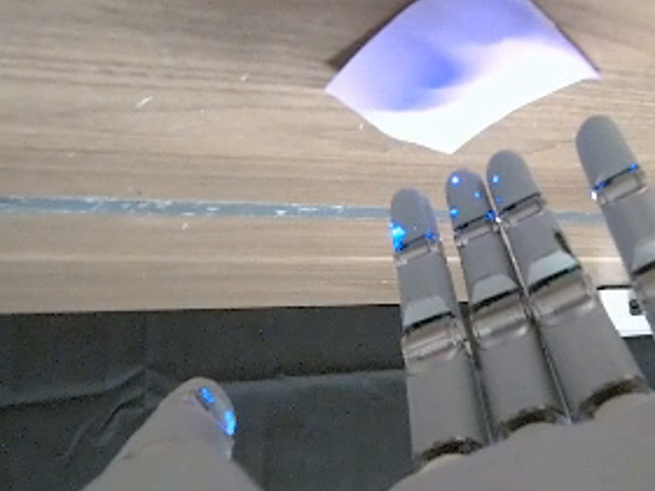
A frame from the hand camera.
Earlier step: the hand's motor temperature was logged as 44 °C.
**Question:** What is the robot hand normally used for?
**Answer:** Grasping and handling objects

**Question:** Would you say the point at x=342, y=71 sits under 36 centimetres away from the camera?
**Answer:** yes

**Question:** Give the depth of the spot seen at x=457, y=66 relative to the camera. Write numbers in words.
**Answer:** nineteen centimetres

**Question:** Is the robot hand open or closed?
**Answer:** Open

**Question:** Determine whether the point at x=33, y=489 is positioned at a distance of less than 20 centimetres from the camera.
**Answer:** no

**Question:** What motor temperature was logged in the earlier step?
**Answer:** 44 °C

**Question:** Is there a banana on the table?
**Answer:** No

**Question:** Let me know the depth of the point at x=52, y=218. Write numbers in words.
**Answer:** thirty-four centimetres

